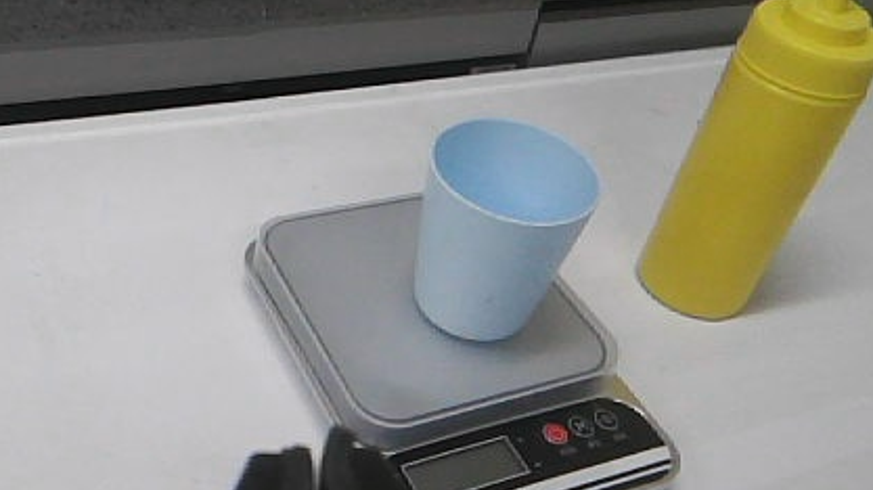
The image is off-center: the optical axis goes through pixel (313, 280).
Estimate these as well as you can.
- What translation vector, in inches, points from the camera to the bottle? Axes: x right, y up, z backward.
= (8.4, 2.3, -19.9)
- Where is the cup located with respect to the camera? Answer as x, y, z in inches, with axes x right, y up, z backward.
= (3.0, 0.8, -16.5)
